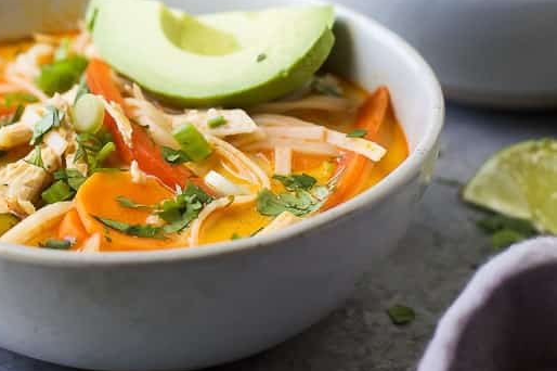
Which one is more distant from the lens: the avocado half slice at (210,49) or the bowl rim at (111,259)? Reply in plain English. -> Looks like the avocado half slice.
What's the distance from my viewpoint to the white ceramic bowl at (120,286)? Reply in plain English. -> Maybe 21.2 inches.
